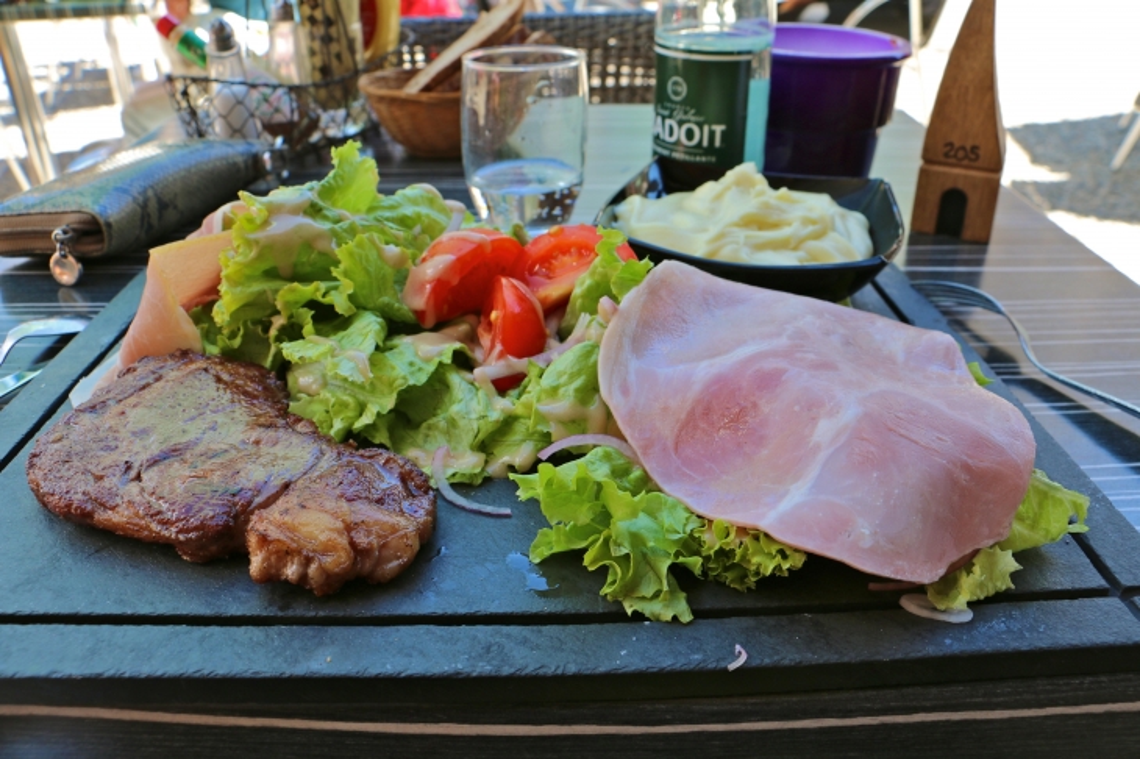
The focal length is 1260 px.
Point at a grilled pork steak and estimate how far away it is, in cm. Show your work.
Location: (231, 477)
Edges: (44, 433), (431, 530)
Apparent size = √((431 - 44)² + (530 - 433)²) = 399 px
Real size ≈ 13.4 cm
Depth = focal length × real size / apparent size = 1260 × 13.4 / 399 = 42.3 cm
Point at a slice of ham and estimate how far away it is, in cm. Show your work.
Location: (814, 422)
Edges: (605, 338), (1017, 506)
Apparent size = √((1017 - 605)² + (506 - 338)²) = 445 px
Real size ≈ 14.8 cm
Depth = focal length × real size / apparent size = 1260 × 14.8 / 445 = 41.9 cm
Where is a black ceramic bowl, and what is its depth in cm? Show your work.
Location: (803, 274)
Edges: (597, 220), (900, 242)
Apparent size = √((900 - 597)² + (242 - 220)²) = 304 px
Real size ≈ 13.3 cm
Depth = focal length × real size / apparent size = 1260 × 13.3 / 304 = 55.1 cm
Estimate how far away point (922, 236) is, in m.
0.702
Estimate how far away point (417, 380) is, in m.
0.466
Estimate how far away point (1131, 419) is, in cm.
50.3
